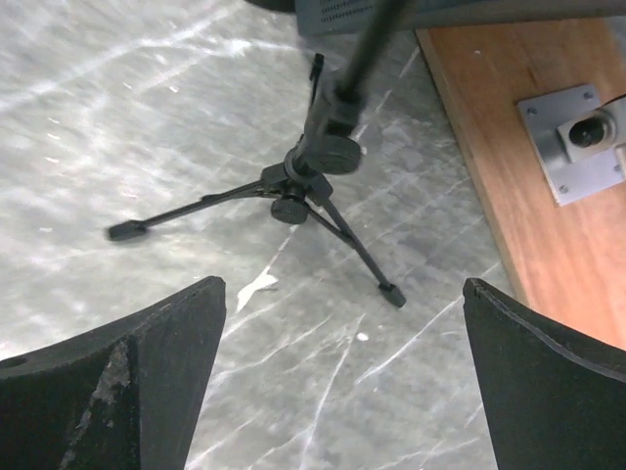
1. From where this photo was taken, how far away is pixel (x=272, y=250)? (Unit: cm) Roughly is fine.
Roughly 30 cm from the viewpoint.
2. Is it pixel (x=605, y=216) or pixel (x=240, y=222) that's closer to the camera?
Pixel (x=240, y=222), I think.
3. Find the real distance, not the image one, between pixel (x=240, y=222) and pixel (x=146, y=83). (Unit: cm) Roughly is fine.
Straight line: 12 cm.
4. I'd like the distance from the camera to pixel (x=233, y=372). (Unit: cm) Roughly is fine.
Pixel (x=233, y=372) sits about 28 cm away.
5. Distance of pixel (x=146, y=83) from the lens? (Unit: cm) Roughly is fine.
It's 31 cm away.
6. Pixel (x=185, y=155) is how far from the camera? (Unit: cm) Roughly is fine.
It's 30 cm away.
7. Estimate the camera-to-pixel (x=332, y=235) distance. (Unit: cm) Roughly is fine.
I'd estimate 31 cm.
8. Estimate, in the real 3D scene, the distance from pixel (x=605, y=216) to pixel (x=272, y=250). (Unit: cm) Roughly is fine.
It comes to 30 cm.
